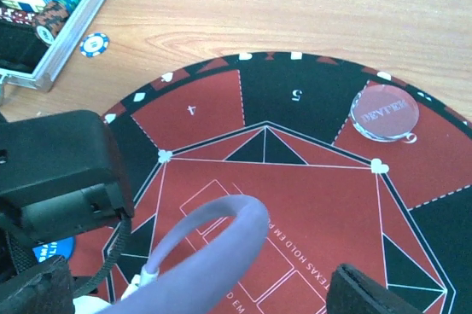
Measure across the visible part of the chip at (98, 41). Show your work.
Actual span ≈ 4.0 cm
Opposite edges: (81, 50), (108, 37)
Span in the image = √((108 − 81)² + (50 − 37)²) = 30 px
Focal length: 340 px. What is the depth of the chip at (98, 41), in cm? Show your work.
Distance = focal length × actual span ÷ span in the image = 340 × 4.0 ÷ 30 = 45.3 cm
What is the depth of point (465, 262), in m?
0.264
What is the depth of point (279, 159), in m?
0.330
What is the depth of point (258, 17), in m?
0.418
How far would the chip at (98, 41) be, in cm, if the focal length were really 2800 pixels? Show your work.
Distance = focal length × actual span ÷ span in the image = 2800 × 4.0 ÷ 30 = 373.3 cm
